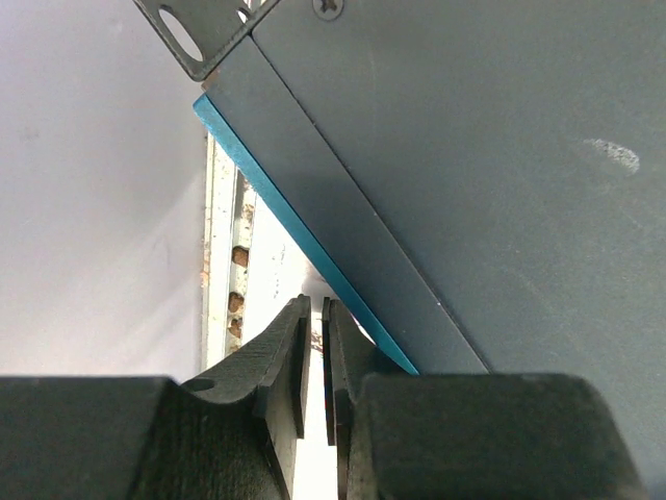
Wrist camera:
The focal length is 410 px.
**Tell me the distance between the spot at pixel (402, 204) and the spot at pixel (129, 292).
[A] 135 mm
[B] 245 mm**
A

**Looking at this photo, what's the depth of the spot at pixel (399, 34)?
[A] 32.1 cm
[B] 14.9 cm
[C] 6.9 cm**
C

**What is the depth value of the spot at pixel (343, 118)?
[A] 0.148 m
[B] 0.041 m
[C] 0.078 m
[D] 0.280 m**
C

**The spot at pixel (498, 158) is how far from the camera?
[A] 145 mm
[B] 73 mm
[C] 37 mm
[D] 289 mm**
B

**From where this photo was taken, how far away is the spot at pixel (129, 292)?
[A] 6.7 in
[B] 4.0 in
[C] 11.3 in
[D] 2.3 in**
A

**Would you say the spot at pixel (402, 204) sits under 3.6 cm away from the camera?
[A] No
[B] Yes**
A

